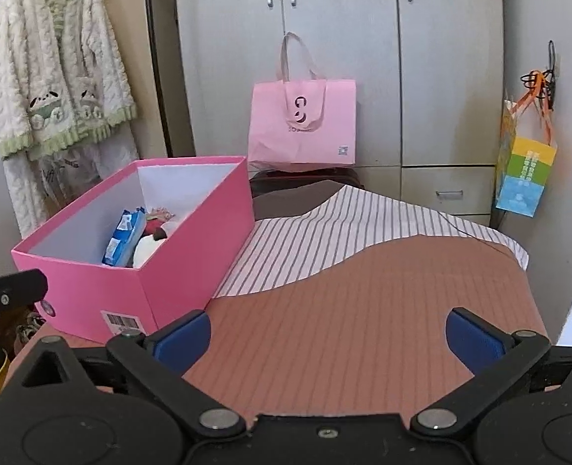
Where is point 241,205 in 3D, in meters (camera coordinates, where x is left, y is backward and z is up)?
(0.053, -0.433, 0.032)

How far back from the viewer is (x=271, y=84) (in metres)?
0.90

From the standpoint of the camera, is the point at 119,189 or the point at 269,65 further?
the point at 269,65

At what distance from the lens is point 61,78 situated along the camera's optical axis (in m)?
0.82

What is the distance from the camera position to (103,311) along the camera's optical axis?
0.899 ft

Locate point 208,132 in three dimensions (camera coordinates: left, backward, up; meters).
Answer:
(0.229, -1.033, 0.288)

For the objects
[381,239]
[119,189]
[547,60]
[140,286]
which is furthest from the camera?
[547,60]

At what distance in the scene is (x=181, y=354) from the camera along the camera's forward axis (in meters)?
0.10

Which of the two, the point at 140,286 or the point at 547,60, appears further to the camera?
the point at 547,60

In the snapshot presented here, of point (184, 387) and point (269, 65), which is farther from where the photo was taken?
point (269, 65)

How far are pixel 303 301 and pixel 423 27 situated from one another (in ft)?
2.63

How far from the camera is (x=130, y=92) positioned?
3.530 ft

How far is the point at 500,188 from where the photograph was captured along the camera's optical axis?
645 mm

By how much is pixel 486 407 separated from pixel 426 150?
100.1cm

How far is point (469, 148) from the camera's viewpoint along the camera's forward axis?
0.93 meters

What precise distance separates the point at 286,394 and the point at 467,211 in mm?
965

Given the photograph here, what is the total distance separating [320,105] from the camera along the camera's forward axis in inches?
33.97

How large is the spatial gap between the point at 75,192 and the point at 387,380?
122.5cm

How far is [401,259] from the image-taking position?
1.261 ft

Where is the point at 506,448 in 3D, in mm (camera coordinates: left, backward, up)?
(-33, -43, -34)

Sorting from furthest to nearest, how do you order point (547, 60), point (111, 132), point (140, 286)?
point (111, 132) → point (547, 60) → point (140, 286)

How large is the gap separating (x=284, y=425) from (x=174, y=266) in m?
0.25

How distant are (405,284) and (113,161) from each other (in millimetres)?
1062
